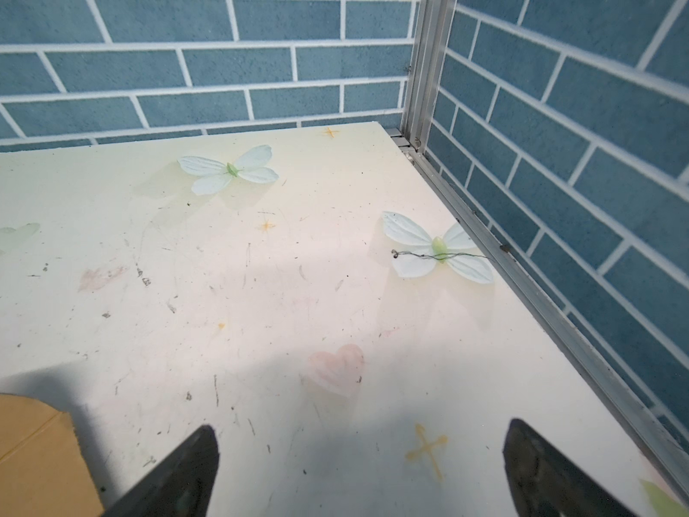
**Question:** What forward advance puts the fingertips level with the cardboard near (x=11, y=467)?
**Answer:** 2.7 cm

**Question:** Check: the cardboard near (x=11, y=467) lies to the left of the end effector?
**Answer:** Yes

